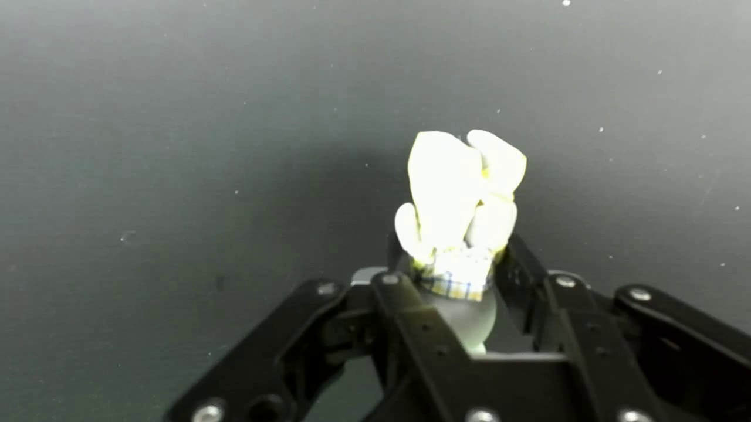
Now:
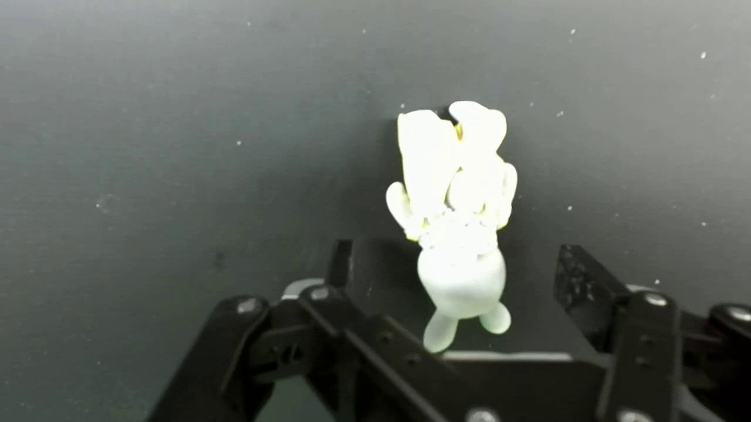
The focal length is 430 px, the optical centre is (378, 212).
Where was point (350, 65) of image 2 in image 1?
[325, 135]
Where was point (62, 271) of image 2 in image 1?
[91, 290]
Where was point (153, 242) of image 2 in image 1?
[166, 269]
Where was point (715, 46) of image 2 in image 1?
[612, 124]
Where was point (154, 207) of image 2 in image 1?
[168, 241]
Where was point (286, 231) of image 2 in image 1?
[274, 261]
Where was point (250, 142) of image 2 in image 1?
[246, 192]
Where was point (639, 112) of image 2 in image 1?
[555, 173]
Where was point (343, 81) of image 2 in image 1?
[320, 146]
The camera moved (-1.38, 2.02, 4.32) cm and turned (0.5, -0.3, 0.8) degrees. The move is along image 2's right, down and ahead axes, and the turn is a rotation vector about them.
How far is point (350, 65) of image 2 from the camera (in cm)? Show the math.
In image 1: (325, 135)
Lens distortion: small
With the camera's turn undone = (325, 135) rotated by (-0.5, 0.3, -0.8) degrees = (326, 140)
Shift in y = 140 - 65 = 75 px
Pixels from centre = 140 - 212 = -72 px
Depth = (focal length * move down - pixels from centre * move ahead) / shift = (430 * 2.02 - (-72) * 4.32) / 75 = (868.6 - (-311.04)) / 75 = 1179.64 / 75 = 15.7 cm
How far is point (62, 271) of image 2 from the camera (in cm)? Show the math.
In image 1: (91, 290)
Lens distortion: small
With the camera's turn undone = (91, 290) rotated by (-0.5, 0.3, -0.8) degrees = (95, 298)
Shift in x = 95 - 62 = 33 px
Pixels from centre = 95 - 378 = -283 px
Depth = (focal length * move right - pixels from centre * move ahead) / shift = (430 * (-1.38) - (-283) * 4.32) / 33 = (-593.4 - (-1222.56)) / 33 = 629.16 / 33 = 19.1 cm
